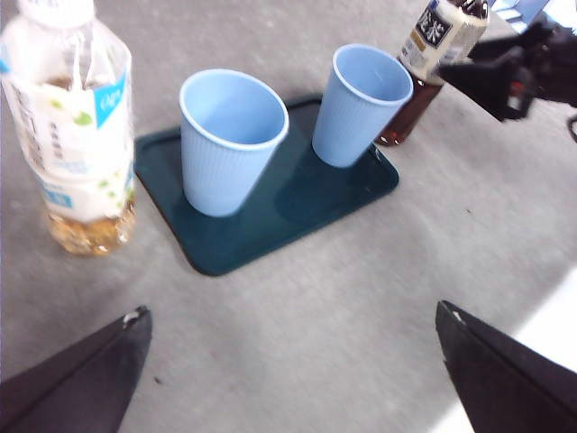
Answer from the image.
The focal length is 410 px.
Suppose we store range-from-camera for the blue cup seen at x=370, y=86 and the bottle seen at x=65, y=63. Which gets the maximum of the two ranges, the bottle seen at x=65, y=63 or the blue cup? the blue cup
Setting something down next to the bottle seen at x=65, y=63 but not between the bottle seen at x=65, y=63 and the blue cup, which side of the bottle seen at x=65, y=63 should it go, right or left? left
After rotating the picture half a turn, is the blue cup on the right or left of the bottle seen at x=65, y=63? left
